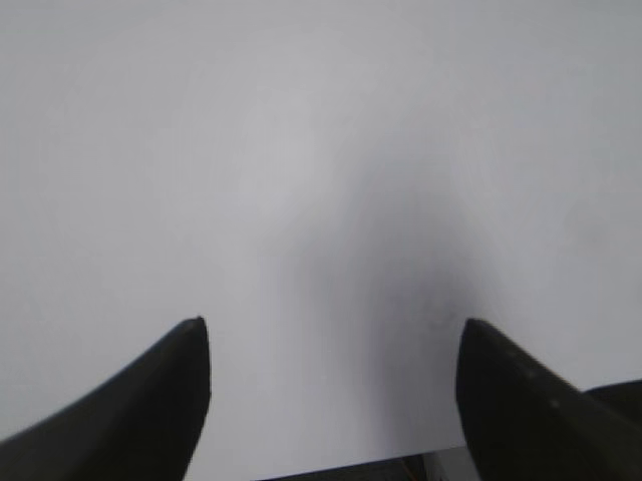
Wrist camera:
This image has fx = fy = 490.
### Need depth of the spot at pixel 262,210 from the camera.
around 314 mm

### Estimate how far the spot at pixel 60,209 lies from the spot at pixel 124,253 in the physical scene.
around 48 mm

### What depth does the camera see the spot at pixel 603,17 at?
around 307 mm

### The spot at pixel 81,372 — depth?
around 317 mm

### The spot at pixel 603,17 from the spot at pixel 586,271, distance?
around 157 mm

